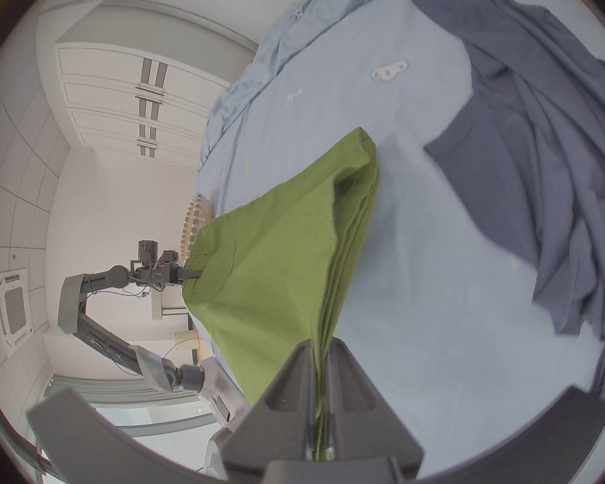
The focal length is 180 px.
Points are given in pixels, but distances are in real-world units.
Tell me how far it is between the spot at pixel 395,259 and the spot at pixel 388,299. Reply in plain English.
Around 0.036 m.
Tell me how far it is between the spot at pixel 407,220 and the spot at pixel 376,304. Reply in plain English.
Around 0.082 m.
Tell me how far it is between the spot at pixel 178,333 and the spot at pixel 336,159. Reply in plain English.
Around 3.945 m.
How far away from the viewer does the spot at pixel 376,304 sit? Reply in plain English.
0.156 m, roughly.
